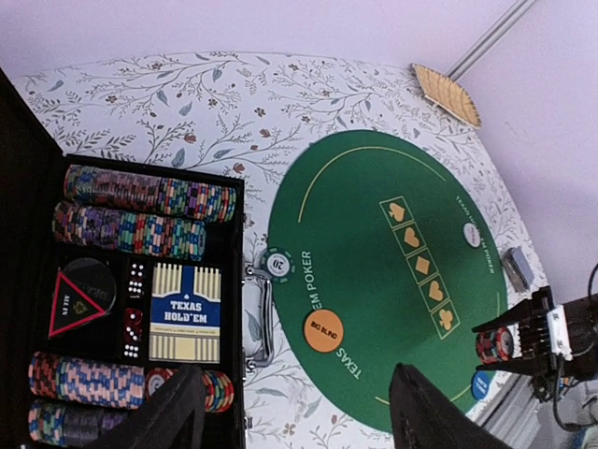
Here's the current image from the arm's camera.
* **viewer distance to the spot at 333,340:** 13.4 inches
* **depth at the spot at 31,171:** 9.0 inches
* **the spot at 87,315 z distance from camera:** 9.2 inches
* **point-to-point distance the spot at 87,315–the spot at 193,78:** 13.8 inches
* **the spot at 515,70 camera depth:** 24.9 inches
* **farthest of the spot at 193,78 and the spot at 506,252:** the spot at 506,252
